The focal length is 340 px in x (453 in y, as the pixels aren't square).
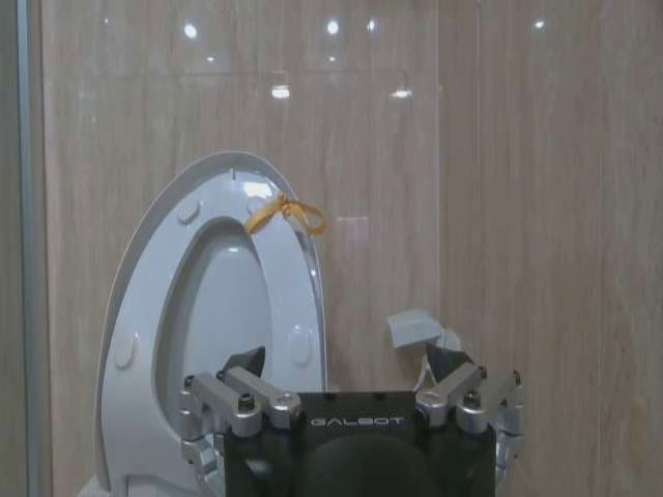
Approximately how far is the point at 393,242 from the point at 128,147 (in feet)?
2.40

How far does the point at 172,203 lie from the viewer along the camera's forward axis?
2.125ft

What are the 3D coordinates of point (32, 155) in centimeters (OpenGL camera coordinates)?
(-79.1, 19.7, -86.1)

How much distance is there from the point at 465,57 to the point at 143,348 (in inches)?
29.75

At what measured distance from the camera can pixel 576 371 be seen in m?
0.38

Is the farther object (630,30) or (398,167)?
(398,167)

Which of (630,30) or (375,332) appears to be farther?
(375,332)

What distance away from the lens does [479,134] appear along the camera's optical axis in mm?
645

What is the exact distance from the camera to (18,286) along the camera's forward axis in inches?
32.94

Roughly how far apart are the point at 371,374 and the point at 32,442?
0.88 meters

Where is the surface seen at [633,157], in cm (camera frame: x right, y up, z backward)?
(27.4, 6.9, -31.0)

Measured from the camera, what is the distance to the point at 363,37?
0.90 meters

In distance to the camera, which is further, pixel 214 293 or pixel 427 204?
pixel 427 204

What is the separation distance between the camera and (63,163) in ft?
2.91

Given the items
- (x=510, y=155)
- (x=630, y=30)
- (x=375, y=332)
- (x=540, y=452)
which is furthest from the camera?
(x=375, y=332)

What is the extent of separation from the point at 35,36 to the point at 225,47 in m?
0.49

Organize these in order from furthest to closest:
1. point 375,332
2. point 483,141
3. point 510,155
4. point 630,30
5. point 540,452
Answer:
point 375,332
point 483,141
point 510,155
point 540,452
point 630,30

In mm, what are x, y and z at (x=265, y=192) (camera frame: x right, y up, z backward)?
(-136, 93, -643)

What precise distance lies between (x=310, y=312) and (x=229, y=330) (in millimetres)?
169

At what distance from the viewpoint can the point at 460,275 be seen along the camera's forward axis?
745 millimetres

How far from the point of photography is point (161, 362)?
1.899 ft

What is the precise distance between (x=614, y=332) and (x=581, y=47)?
0.24 metres

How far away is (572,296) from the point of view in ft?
1.28
